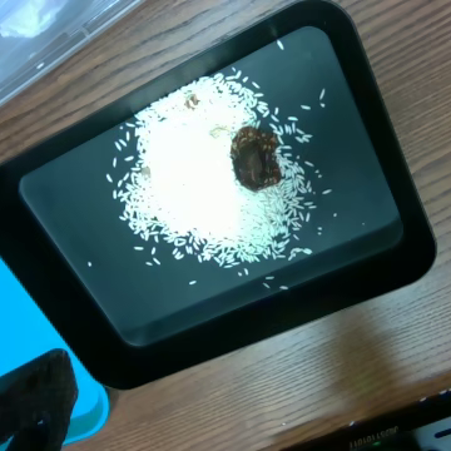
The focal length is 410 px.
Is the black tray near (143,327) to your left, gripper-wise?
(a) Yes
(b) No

(a) Yes

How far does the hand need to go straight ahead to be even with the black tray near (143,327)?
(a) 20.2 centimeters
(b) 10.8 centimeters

(a) 20.2 centimeters

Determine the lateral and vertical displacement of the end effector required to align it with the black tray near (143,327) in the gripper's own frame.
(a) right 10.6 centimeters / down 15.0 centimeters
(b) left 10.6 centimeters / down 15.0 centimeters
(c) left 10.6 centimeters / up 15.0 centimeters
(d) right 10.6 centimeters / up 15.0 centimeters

(b) left 10.6 centimeters / down 15.0 centimeters

